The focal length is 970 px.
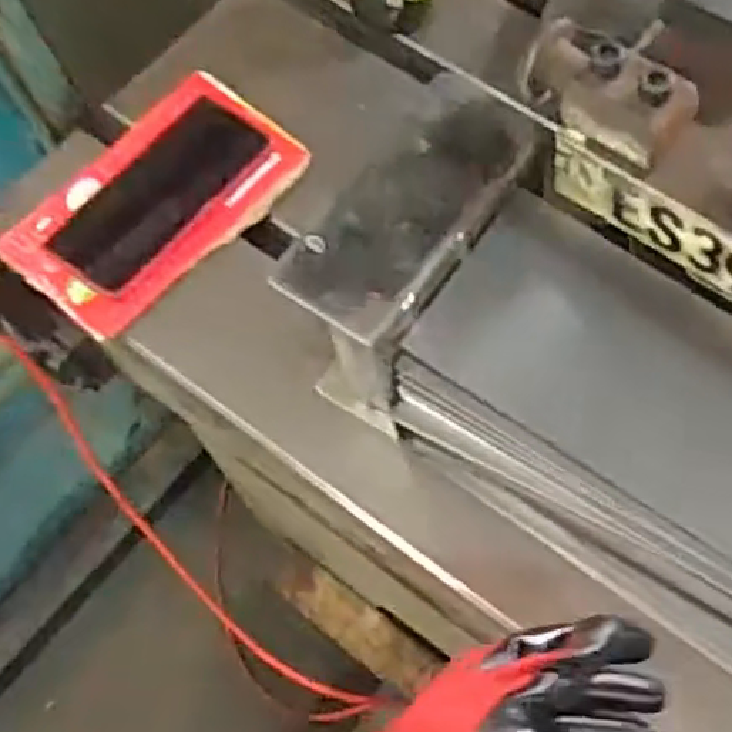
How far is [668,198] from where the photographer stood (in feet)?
1.717

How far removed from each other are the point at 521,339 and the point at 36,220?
385mm

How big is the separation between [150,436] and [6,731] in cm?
51.5

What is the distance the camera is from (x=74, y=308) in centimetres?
70.2

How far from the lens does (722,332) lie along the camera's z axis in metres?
0.520

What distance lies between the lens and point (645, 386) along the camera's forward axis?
0.524 metres

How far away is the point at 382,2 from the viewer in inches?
29.71

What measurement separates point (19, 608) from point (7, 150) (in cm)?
74.2

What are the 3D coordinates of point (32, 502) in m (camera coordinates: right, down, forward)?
(-0.460, 0.199, 1.437)

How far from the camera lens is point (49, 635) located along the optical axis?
1587 mm

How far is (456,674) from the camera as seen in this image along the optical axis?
40.8cm

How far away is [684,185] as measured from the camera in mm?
522

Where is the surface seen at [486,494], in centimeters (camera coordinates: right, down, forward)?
(7.5, 8.0, 59.0)

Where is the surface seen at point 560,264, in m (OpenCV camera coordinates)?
(0.110, -0.056, 0.544)

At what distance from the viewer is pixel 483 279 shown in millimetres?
544
